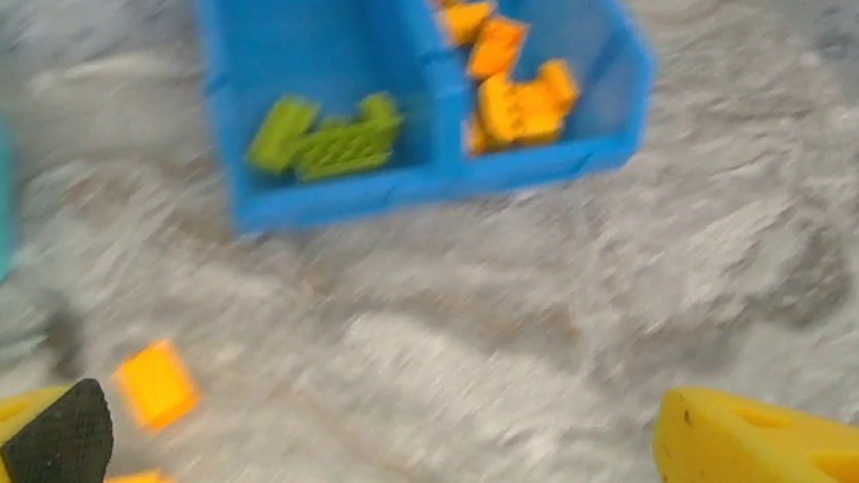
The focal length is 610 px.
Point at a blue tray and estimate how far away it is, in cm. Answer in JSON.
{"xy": [328, 201], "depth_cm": 41.8}
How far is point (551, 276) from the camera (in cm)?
46.3
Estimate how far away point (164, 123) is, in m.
0.50
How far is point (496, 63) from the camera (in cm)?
52.0
